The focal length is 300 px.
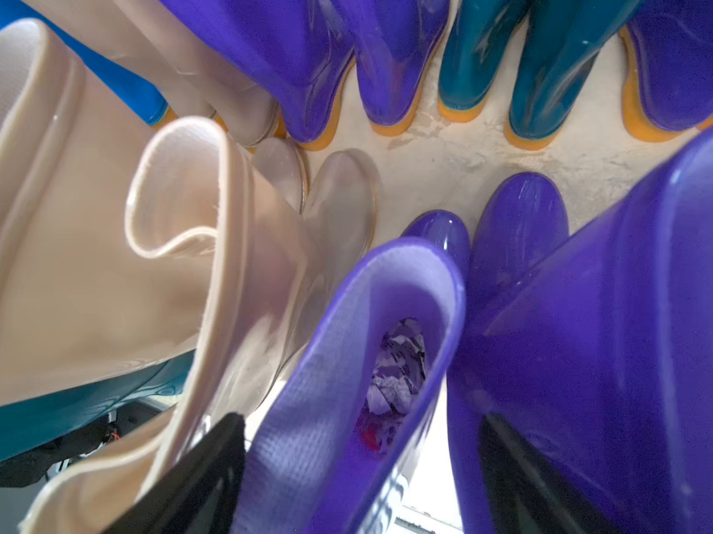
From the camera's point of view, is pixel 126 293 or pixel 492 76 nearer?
pixel 126 293

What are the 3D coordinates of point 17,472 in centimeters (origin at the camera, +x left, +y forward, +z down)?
(31.0, 28.4, 17.5)

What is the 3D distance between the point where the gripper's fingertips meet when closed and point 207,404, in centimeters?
5.3

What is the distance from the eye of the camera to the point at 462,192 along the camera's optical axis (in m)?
0.36

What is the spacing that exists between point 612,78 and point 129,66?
534 mm

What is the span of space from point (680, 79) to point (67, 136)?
459 millimetres

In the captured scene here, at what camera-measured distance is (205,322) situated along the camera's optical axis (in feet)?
0.31

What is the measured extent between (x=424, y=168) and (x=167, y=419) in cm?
34.5

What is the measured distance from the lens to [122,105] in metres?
0.18

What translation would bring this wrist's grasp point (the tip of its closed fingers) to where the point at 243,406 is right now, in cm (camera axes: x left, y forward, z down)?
(5.9, 5.7, 1.6)

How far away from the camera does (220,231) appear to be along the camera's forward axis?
9.8 cm

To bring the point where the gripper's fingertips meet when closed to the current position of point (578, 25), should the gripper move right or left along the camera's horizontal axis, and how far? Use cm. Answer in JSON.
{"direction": "right", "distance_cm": 15.2}

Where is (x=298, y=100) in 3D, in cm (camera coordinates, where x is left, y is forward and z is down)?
(6.3, 33.1, -17.1)

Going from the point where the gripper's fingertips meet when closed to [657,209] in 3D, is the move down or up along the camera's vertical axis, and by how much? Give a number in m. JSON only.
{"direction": "up", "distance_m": 0.065}

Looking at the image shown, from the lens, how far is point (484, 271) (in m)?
0.29

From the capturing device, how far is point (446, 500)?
0.993ft

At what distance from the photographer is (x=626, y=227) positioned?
9.4 centimetres

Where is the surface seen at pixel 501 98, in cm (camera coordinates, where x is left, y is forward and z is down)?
(-17.9, 36.5, -19.5)

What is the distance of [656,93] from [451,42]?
0.674 ft

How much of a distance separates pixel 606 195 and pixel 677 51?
4.94 inches

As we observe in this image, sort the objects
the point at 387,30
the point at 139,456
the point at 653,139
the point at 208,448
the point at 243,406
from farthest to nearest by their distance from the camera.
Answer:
the point at 653,139 > the point at 387,30 > the point at 243,406 > the point at 139,456 > the point at 208,448

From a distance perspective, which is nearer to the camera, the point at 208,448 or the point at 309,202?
the point at 208,448

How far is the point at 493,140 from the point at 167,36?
33.9 cm

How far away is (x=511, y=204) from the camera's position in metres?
0.30

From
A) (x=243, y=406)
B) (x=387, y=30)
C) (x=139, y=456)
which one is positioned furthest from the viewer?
(x=387, y=30)

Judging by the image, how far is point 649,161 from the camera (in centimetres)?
31.4

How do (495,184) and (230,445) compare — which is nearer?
(230,445)
